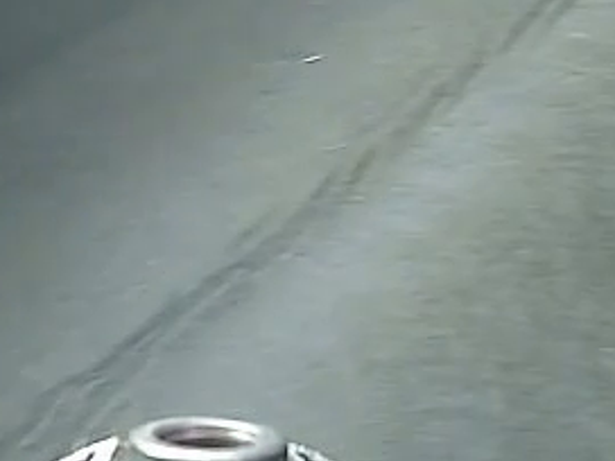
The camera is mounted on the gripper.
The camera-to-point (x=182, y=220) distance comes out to 12.8 in.
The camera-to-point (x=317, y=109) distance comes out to 14.3 in.
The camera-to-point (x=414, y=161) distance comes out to 13.3 in.
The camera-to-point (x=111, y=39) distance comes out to 16.3 in.
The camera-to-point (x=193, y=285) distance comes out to 11.9 in.
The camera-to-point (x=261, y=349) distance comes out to 11.1 in.
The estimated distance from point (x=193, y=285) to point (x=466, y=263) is 3.1 in.
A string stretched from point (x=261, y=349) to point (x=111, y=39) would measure 7.3 in.
